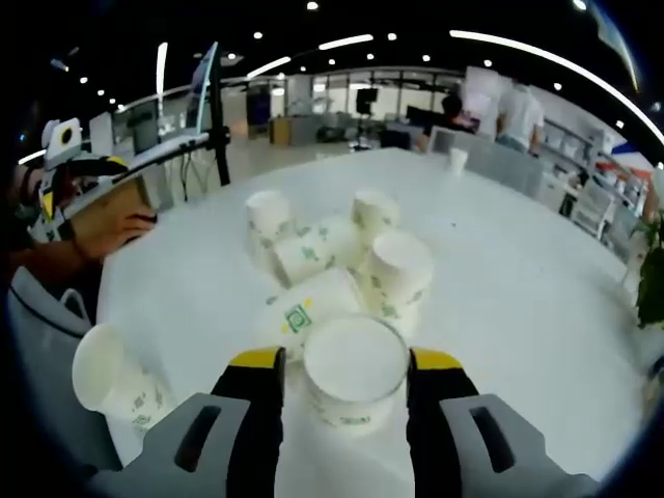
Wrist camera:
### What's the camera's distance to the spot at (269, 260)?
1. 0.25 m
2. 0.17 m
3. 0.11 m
1.

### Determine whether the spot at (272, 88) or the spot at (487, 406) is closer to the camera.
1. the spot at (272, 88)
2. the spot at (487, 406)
2.

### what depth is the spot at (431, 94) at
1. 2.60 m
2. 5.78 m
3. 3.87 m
3.

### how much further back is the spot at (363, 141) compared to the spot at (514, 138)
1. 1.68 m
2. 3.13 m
2.

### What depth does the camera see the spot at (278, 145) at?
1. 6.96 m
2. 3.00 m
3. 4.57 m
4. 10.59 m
3.

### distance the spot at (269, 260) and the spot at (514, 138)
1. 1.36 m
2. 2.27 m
2.

